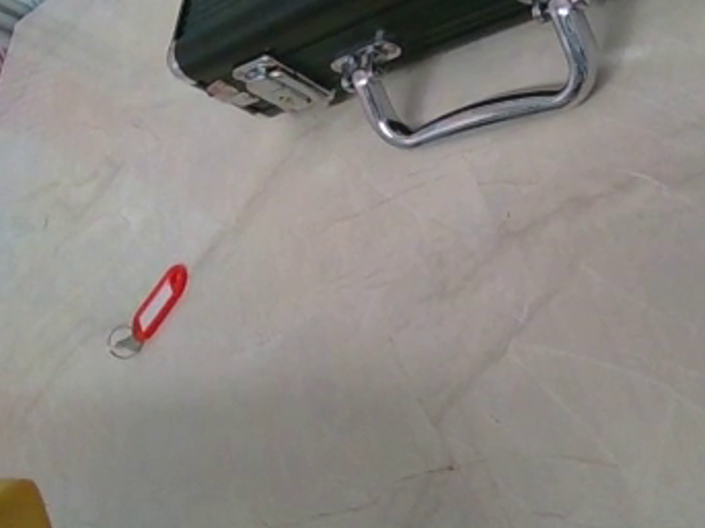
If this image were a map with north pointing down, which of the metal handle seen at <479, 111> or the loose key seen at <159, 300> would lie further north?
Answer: The loose key
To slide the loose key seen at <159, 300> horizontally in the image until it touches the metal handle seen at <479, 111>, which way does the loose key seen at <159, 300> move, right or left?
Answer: Right
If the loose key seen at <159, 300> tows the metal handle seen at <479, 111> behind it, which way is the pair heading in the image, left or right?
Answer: Left
